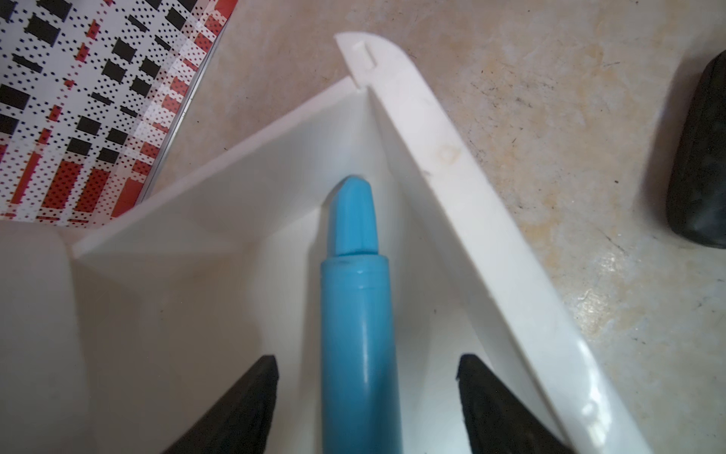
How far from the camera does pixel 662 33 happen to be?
0.812 ft

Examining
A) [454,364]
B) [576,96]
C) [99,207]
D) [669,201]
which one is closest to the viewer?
[454,364]

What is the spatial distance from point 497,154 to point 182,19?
0.50m

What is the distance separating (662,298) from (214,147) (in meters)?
0.54

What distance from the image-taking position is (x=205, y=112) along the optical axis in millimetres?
390

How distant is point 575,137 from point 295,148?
0.29 m

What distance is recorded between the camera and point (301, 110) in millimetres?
88

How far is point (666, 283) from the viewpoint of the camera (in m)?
0.22

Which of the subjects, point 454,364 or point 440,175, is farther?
point 454,364

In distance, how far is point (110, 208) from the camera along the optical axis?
0.42 metres

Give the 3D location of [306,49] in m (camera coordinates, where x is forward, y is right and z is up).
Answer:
(0.356, -0.084, 0.228)

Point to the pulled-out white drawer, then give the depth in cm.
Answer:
[451, 157], 7.2 cm

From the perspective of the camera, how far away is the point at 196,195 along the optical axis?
10.1cm

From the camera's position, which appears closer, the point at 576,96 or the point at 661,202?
the point at 661,202

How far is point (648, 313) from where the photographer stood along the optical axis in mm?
224

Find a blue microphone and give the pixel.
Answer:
(357, 314)

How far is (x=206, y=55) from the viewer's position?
16.81 inches

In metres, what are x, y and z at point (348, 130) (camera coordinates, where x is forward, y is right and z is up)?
(0.096, -0.007, 0.033)

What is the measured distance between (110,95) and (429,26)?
1.476ft
